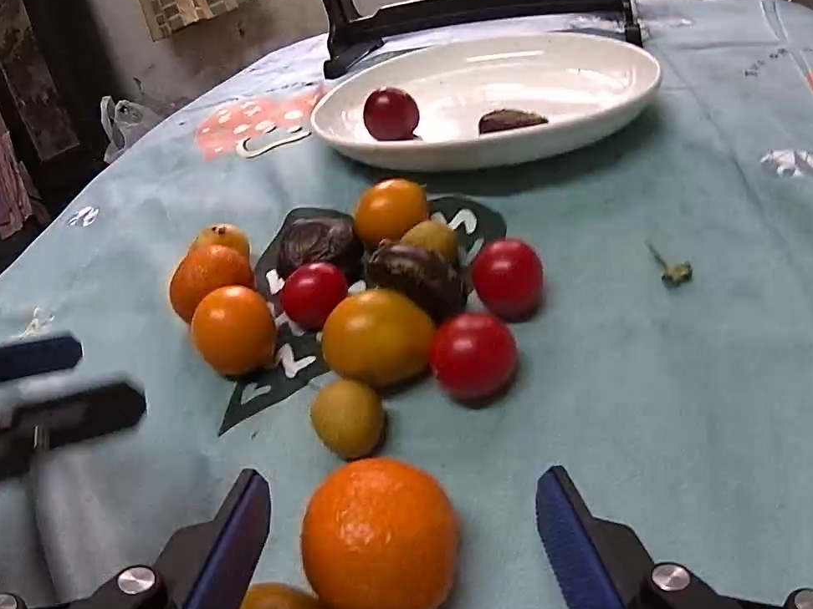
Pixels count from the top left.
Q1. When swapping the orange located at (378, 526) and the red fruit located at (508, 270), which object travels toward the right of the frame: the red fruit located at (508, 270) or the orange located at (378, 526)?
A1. the orange

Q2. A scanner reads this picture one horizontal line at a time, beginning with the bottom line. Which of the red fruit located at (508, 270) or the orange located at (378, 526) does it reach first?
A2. the orange

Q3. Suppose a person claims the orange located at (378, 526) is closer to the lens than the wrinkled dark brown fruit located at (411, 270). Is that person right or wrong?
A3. right

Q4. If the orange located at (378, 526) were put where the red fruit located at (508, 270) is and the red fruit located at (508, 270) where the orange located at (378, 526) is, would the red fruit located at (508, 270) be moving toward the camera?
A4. yes

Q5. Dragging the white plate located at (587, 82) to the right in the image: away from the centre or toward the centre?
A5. away from the centre

